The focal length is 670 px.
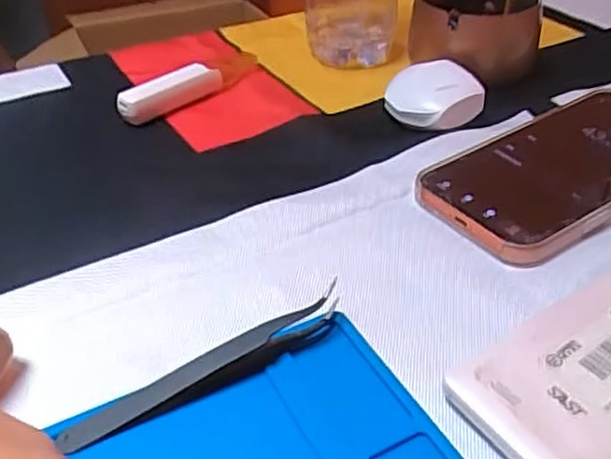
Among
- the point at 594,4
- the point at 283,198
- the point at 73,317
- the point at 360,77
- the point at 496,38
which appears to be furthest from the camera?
the point at 594,4

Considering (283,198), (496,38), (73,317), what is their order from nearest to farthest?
1. (73,317)
2. (283,198)
3. (496,38)

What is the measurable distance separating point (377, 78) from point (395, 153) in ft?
0.431

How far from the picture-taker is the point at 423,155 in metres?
0.388

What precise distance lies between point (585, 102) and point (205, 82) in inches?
9.50

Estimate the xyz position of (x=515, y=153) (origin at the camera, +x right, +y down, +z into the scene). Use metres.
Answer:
(0.114, -0.041, 0.364)

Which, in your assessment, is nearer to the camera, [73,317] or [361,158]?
[73,317]

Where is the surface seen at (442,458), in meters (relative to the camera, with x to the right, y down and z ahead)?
(0.047, 0.078, 0.226)

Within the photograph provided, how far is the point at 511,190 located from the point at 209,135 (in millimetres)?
189

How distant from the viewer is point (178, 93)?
0.438 meters

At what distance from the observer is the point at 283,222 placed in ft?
1.123

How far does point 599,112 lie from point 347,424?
0.262 m

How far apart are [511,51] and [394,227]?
19.5cm

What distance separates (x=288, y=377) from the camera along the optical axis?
260mm

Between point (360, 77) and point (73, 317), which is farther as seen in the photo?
point (360, 77)

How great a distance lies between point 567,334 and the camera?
10.06 inches

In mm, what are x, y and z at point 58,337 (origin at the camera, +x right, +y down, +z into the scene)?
(-116, 51, 322)

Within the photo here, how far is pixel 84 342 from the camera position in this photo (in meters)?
0.326

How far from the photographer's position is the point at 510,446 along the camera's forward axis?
0.735ft

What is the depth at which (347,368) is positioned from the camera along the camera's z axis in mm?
263

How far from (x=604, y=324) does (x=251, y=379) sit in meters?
0.140

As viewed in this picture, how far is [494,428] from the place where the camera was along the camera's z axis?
9.01 inches
